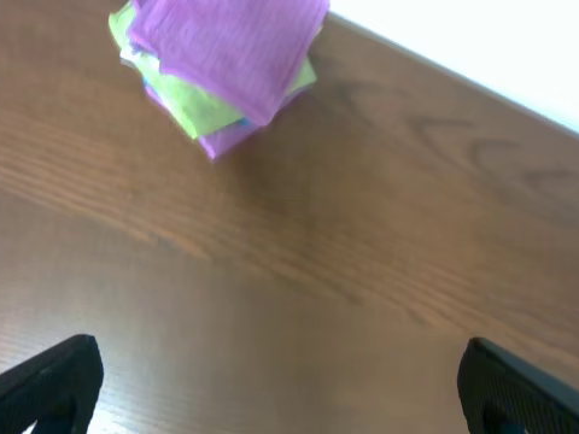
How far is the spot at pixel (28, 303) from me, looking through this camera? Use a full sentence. The camera sees the spot at pixel (28, 303) at a depth of 34.7 centimetres.
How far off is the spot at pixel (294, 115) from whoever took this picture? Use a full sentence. The spot at pixel (294, 115) is at a depth of 46.8 centimetres.
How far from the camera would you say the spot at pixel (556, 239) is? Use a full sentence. From the viewpoint of this photo, the spot at pixel (556, 239) is 57.5 centimetres away.
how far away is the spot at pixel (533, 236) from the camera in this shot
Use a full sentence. The spot at pixel (533, 236) has a depth from the camera of 56.1 centimetres.
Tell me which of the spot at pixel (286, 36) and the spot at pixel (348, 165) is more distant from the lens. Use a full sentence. Between the spot at pixel (286, 36) and the spot at pixel (348, 165), the object deeper in the scene is the spot at pixel (348, 165).
